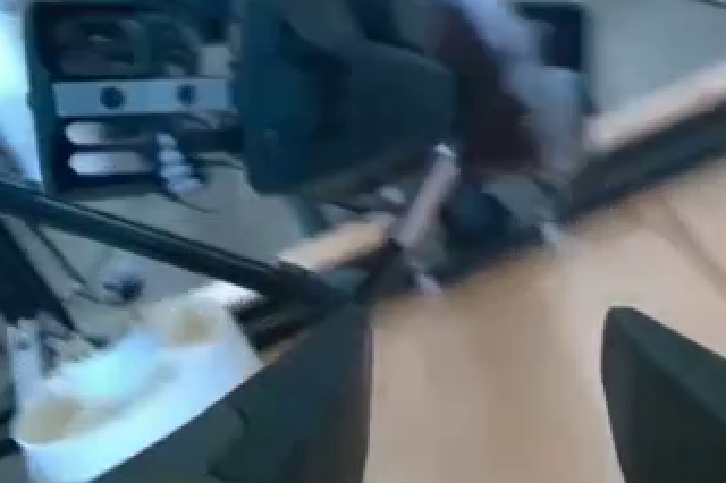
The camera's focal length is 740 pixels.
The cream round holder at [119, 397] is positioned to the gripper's left.
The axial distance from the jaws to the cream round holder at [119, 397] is 29.7 cm.
